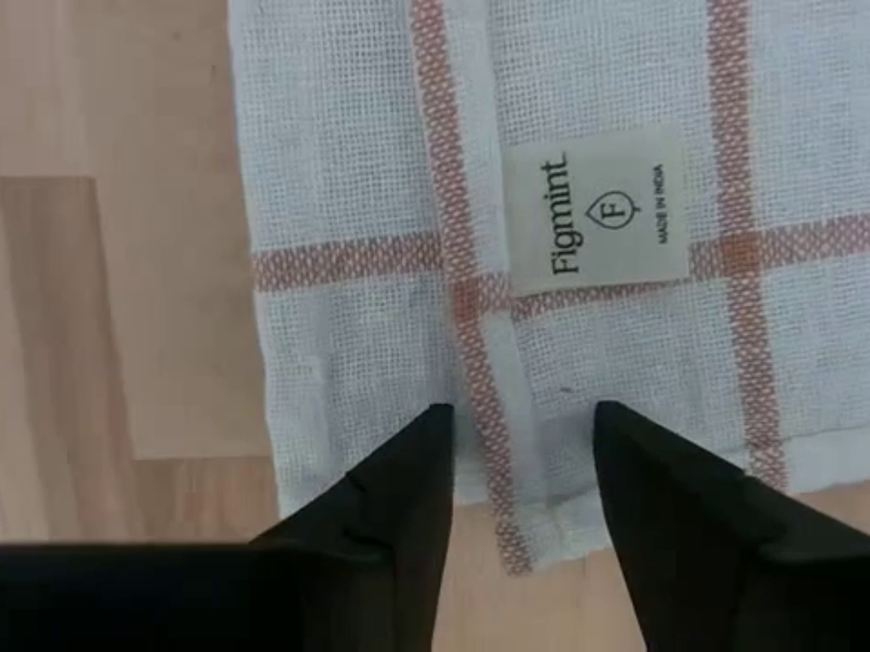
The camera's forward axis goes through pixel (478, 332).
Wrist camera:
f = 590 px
> What is the camera-relative position of the label, in mm, with the axes x right, y down, z forward?
(21, -20, 106)
